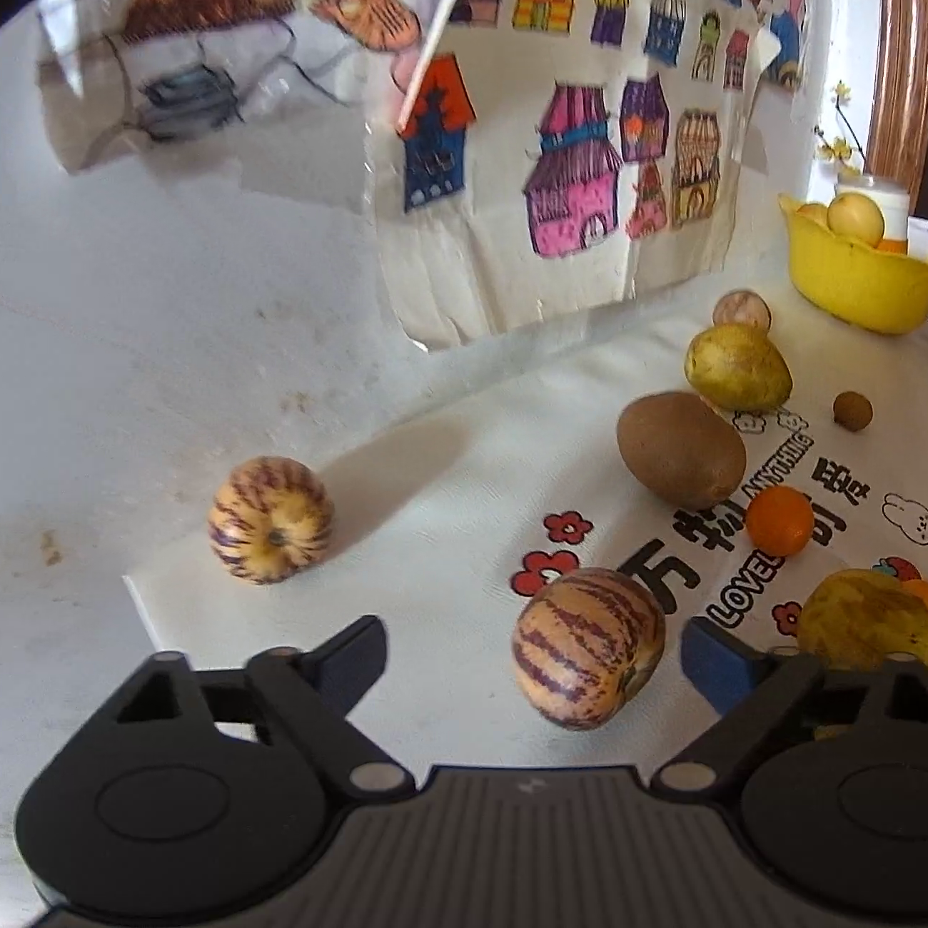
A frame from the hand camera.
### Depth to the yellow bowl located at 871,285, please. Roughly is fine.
About 40 cm

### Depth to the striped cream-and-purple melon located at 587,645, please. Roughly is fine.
About 15 cm

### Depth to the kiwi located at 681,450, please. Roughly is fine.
About 23 cm

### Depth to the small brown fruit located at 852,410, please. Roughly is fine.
About 31 cm

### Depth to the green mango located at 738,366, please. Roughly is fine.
About 29 cm

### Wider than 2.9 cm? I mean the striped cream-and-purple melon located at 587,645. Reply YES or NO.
YES

